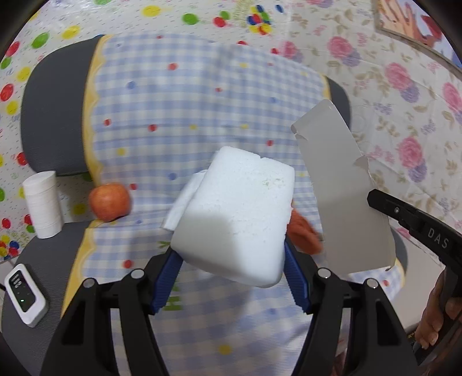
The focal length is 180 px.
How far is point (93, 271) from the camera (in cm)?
17.1
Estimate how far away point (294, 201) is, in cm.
41.0
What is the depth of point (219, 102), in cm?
29.8
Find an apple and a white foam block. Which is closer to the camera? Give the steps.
Apple: pixel (109, 200), depth ≈ 24.5 cm
White foam block: pixel (230, 232), depth ≈ 9.9 cm
Comparison: 9.9 < 24.5
Closer: white foam block
